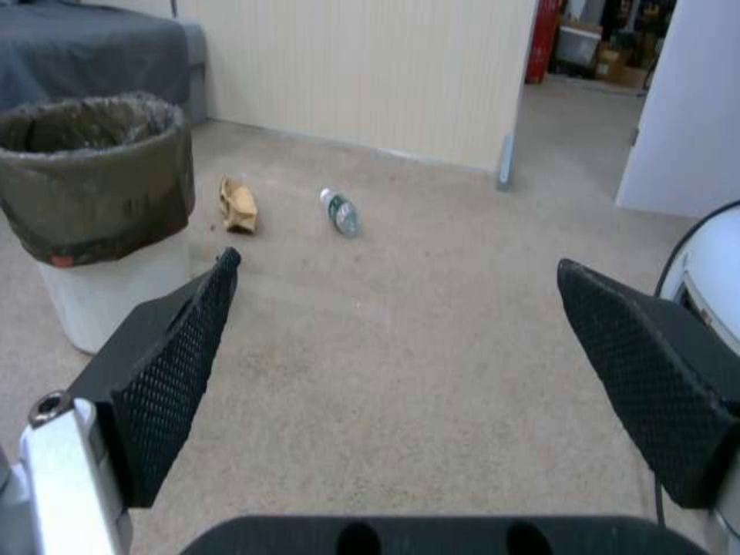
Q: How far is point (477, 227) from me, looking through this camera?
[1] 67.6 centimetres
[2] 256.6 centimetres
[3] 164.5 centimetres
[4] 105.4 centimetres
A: [4] 105.4 centimetres
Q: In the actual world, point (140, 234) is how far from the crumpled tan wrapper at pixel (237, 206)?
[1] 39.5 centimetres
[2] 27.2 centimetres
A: [1] 39.5 centimetres
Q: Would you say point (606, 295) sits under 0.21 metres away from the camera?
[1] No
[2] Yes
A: [2] Yes
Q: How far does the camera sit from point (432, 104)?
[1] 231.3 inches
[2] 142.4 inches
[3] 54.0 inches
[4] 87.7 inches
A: [3] 54.0 inches
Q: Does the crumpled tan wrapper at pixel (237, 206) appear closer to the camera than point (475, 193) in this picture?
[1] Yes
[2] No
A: [1] Yes
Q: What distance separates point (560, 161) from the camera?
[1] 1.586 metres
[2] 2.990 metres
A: [1] 1.586 metres
